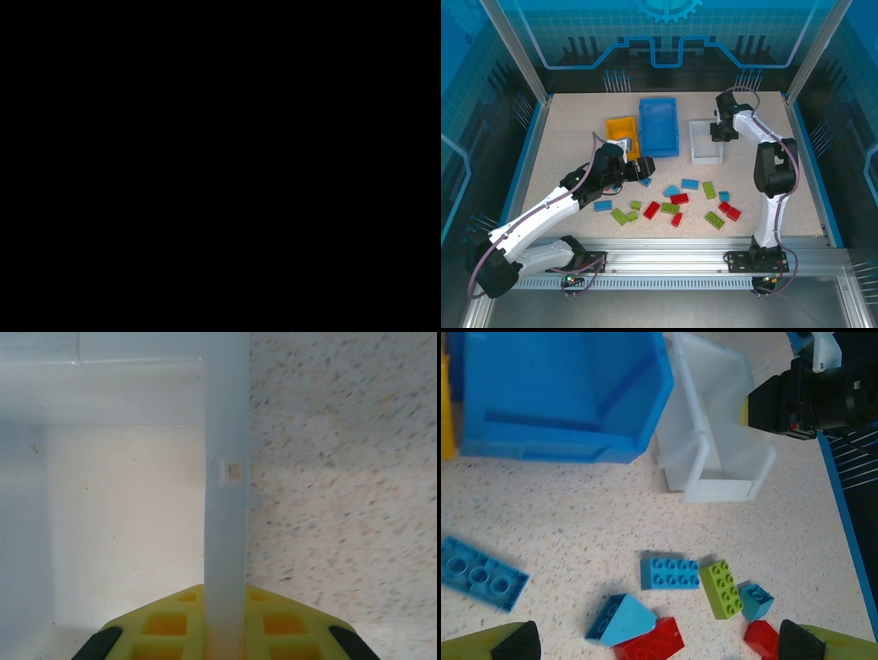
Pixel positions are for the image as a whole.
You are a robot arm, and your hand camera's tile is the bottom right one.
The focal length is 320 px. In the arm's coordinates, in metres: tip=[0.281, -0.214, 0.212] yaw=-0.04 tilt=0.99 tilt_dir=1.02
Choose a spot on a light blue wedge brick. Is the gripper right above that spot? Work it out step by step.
Light blue wedge brick: pixel (625, 620)
Spot straight below the gripper: (507, 636)
Offset right in the image ≈ 0.086 m
Offset up in the image ≈ 0.014 m
Image right, in the arm's axes = (cos(yaw), sin(yaw)) = (cos(-0.04), sin(-0.04)) = (0.999, -0.040)
Image up, in the arm's axes = (-sin(yaw), cos(yaw)) = (0.040, 0.999)
Move = offset right · image right + offset up · image up = 0.086 · (0.999, -0.040) + 0.014 · (0.040, 0.999) = (0.086, 0.011) m
Goal = tip + move = (0.281, -0.214) + (0.086, 0.011) = (0.367, -0.203) m
Distance to move = √(0.086² + 0.011²) = 0.087 m
Lined up (within 0.02 m)? 0.087 ≥ 0.02, so no
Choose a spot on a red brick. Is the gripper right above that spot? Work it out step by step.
Red brick: pixel (651, 647)
Spot straight below the gripper: (507, 636)
Offset right in the image ≈ 0.122 m
Offset up in the image ≈ -0.008 m
Image right, in the arm's axes = (cos(yaw), sin(yaw)) = (cos(-0.04), sin(-0.04)) = (0.999, -0.040)
Image up, in the arm's axes = (-sin(yaw), cos(yaw)) = (0.040, 0.999)
Move = offset right · image right + offset up · image up = 0.122 · (0.999, -0.040) + (-0.008) · (0.040, 0.999) = (0.122, -0.013) m
Goal = tip + move = (0.281, -0.214) + (0.122, -0.013) = (0.403, -0.227) m
Distance to move = √(0.122² + (-0.013)²) = 0.123 m
Lined up (within 0.02 m)? 0.123 ≥ 0.02, so no
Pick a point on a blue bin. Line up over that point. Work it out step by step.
Blue bin: pixel (557, 393)
Spot straight below the gripper: (507, 636)
Offset right in the image ≈ 0.009 m
Offset up in the image ≈ 0.234 m
Image right, in the arm's axes = (cos(yaw), sin(yaw)) = (cos(-0.04), sin(-0.04)) = (0.999, -0.040)
Image up, in the arm's axes = (-sin(yaw), cos(yaw)) = (0.040, 0.999)
Move = offset right · image right + offset up · image up = 0.009 · (0.999, -0.040) + 0.234 · (0.040, 0.999) = (0.018, 0.233) m
Goal = tip + move = (0.281, -0.214) + (0.018, 0.233) = (0.299, 0.019) m
Distance to move = √(0.018² + 0.233²) = 0.234 m
Already lined up (within 0.02 m)? 0.234 ≥ 0.02, so no
